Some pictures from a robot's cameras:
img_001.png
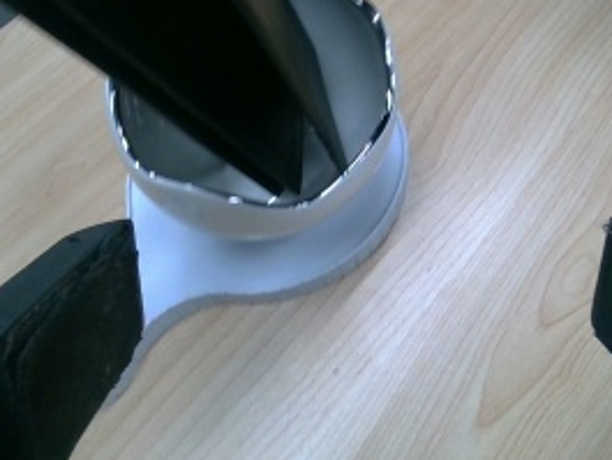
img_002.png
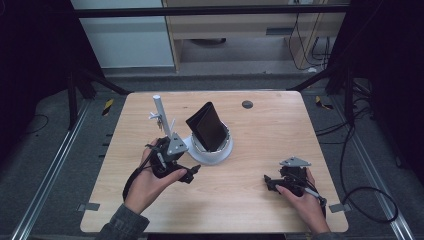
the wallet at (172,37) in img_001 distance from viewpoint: 14.2cm
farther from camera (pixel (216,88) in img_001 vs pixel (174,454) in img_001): Pixel (174,454) in img_001
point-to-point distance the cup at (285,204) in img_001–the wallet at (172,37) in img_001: 8.4cm
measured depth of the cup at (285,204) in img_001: 20.6cm
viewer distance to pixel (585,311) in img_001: 23.6cm
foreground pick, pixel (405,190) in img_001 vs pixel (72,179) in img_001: Pixel (405,190) in img_001
